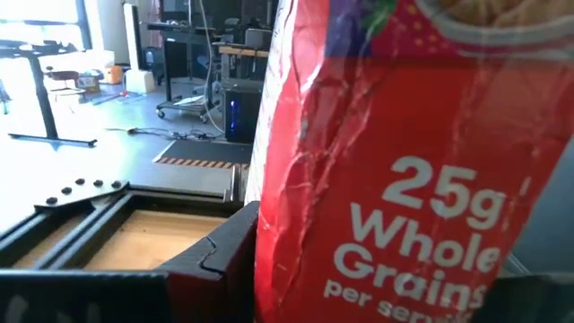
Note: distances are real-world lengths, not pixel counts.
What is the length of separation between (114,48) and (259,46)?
2963 millimetres

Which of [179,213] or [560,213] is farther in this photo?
[179,213]

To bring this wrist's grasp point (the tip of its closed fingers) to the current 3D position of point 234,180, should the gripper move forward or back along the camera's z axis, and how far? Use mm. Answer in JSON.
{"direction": "forward", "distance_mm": 225}

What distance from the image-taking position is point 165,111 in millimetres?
3398

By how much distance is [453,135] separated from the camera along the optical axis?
0.047 metres

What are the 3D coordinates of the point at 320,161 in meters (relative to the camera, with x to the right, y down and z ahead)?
(0.006, 0.000, 0.054)

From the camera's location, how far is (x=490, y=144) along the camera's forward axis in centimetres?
4.6

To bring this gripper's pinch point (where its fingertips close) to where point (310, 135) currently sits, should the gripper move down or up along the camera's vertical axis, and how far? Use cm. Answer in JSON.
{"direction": "up", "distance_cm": 2.4}

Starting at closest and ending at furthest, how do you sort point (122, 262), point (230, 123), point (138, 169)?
1. point (122, 262)
2. point (138, 169)
3. point (230, 123)

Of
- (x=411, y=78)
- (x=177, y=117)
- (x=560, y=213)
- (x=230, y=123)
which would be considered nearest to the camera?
(x=411, y=78)

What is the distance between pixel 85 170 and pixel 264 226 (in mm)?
2470

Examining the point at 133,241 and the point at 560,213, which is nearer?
the point at 560,213

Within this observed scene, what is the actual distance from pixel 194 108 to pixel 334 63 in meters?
3.496

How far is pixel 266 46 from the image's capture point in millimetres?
2667

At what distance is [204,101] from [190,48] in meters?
0.628

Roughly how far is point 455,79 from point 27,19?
5079 millimetres

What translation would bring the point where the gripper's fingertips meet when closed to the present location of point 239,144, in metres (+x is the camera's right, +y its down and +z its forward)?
(-0.482, -0.201, 2.642)

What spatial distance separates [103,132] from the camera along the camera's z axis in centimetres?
270.4

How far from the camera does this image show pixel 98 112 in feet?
10.431

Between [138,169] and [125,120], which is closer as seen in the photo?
[138,169]

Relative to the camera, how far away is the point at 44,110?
92.19 inches

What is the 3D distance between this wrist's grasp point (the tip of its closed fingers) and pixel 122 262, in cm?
22.1

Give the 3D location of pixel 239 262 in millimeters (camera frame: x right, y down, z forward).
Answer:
(-12, 23, 68)

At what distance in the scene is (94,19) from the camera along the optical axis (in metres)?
4.207

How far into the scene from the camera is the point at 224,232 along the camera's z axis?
0.253 ft

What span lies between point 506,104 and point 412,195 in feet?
0.065

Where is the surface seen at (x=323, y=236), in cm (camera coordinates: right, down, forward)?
(0.6, 1.4, 5.5)
